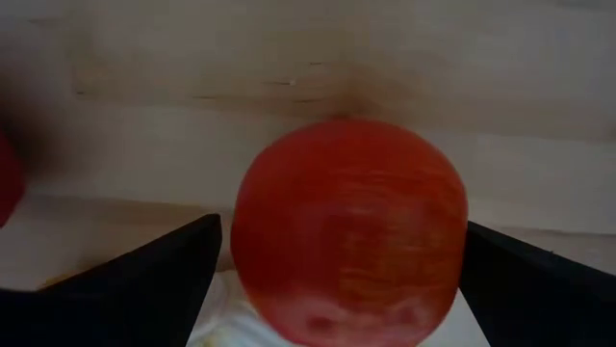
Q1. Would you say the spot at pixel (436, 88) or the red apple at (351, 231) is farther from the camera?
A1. The spot at pixel (436, 88).

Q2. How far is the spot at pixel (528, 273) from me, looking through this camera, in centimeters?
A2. Looks like 7.1 cm.

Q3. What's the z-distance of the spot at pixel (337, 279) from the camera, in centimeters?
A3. Approximately 7.3 cm.

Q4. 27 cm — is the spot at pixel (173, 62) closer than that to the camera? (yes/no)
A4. Yes.

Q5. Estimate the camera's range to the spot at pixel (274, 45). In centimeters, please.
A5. The spot at pixel (274, 45) sits about 11.5 cm away.

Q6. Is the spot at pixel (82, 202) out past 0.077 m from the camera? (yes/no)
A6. Yes.

